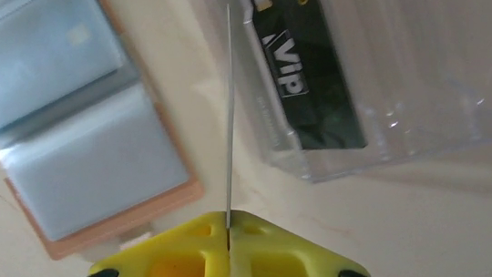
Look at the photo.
From the hand's current position, the dark VIP card @ x=291, y=25 is to the right.
Aiming the end effector at the dark VIP card @ x=291, y=25 requires, in the camera image, a move up.
